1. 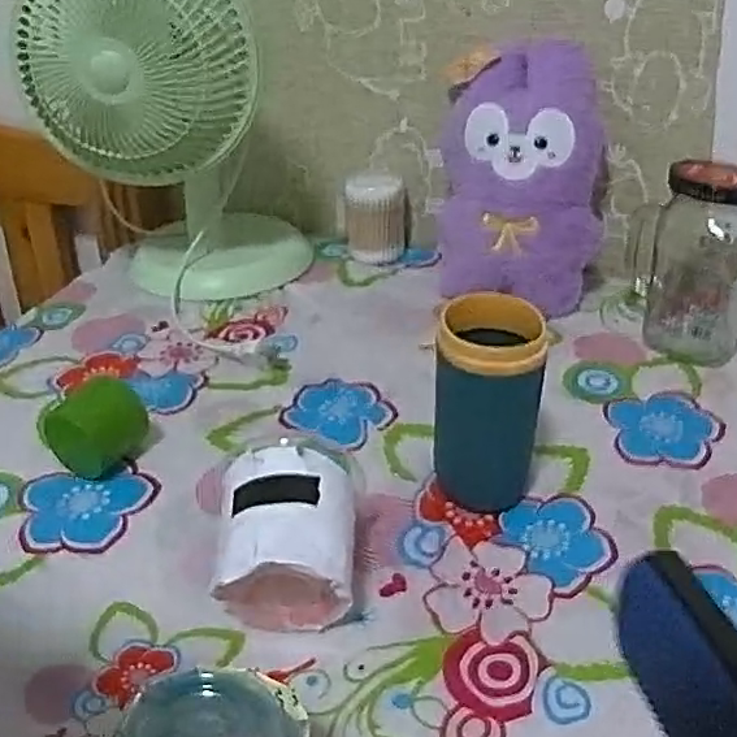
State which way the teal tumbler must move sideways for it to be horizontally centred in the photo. Left
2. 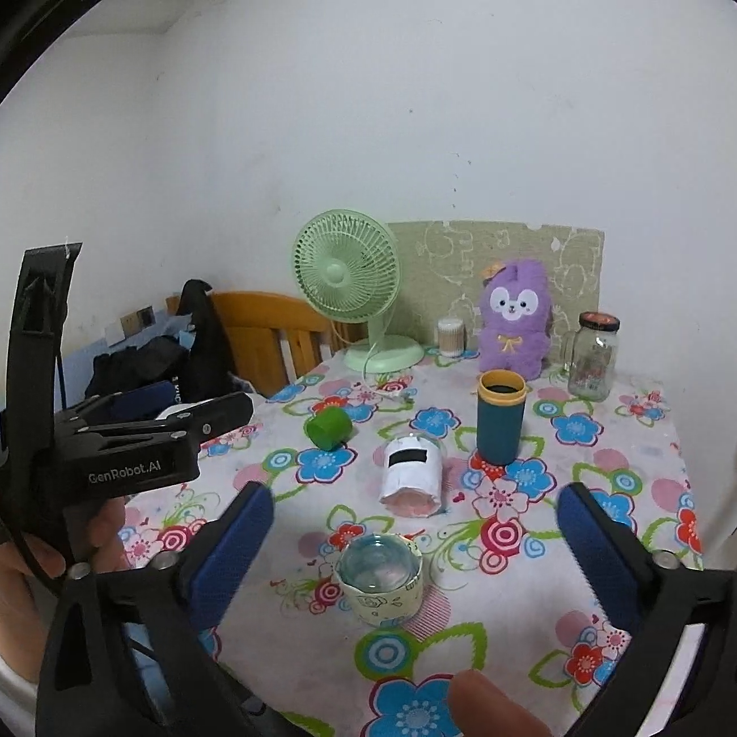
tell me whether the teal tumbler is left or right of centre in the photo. Right
